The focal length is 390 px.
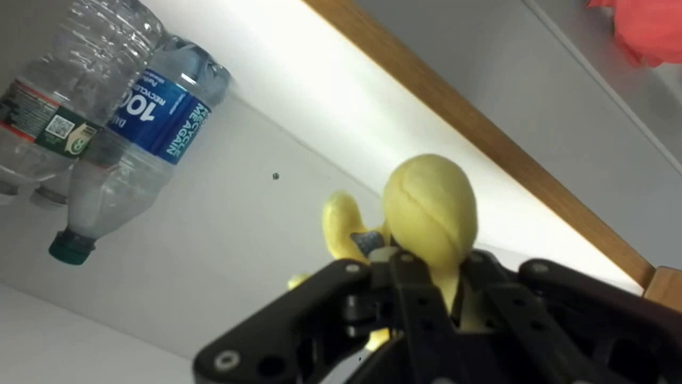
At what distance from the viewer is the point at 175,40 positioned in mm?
352

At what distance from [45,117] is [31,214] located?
0.544ft

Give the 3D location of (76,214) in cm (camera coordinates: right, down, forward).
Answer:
(-22.8, 1.9, 33.6)

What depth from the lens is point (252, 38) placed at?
10.24 inches

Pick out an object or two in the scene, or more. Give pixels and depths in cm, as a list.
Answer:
- toy [430,205]: 13.3 cm

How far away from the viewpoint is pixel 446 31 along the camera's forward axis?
602 mm

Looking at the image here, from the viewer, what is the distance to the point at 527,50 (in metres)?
0.66

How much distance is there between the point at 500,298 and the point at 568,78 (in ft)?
2.41

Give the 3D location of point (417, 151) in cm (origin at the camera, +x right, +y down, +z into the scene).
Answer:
(5.5, -3.0, 28.3)

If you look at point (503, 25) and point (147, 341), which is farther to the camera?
point (503, 25)

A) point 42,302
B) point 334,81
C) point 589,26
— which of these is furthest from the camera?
point 589,26

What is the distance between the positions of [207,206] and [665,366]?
44.0cm

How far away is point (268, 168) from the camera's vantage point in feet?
1.57

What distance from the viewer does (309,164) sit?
49.4cm

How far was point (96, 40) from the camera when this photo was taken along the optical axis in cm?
31.1

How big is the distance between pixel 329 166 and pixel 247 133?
0.359 feet

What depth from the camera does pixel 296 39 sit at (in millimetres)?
224

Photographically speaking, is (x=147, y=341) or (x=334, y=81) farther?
(x=147, y=341)
